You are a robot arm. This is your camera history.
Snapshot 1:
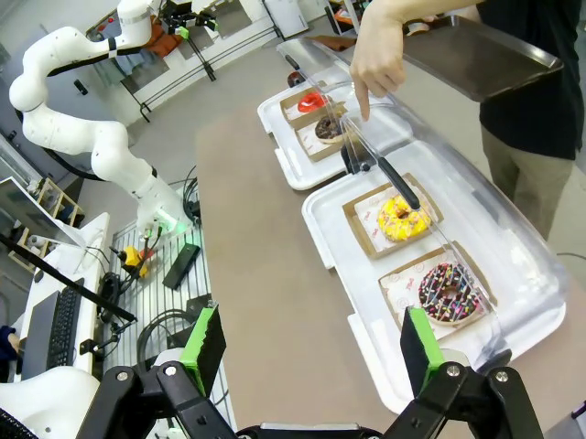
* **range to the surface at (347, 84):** 64.3 cm
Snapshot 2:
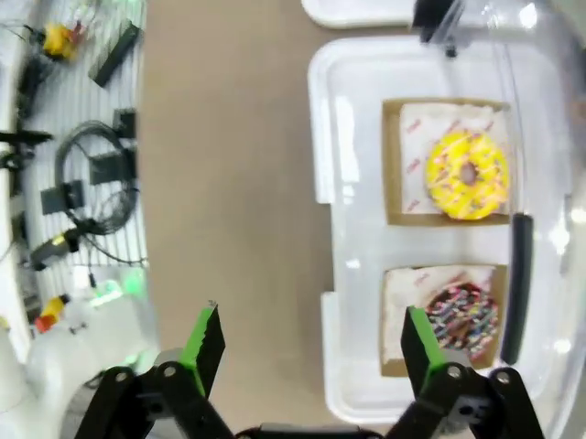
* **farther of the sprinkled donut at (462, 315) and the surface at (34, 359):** The surface at (34, 359)
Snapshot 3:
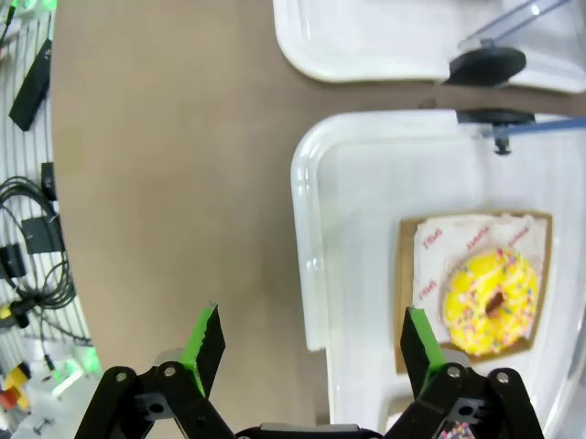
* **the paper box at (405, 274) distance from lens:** 26.6 cm
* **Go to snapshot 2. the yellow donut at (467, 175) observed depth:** 31.0 cm
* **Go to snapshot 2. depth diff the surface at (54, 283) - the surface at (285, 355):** 25.2 cm
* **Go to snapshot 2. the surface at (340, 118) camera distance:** 35.5 cm
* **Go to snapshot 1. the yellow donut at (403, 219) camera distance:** 55.1 cm
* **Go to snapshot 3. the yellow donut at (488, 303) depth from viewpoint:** 23.8 cm
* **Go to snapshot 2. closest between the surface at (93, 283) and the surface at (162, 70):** The surface at (162, 70)
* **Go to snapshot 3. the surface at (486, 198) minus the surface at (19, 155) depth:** -16.7 cm
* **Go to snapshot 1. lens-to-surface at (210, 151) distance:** 101.6 cm
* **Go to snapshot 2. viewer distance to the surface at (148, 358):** 61.3 cm
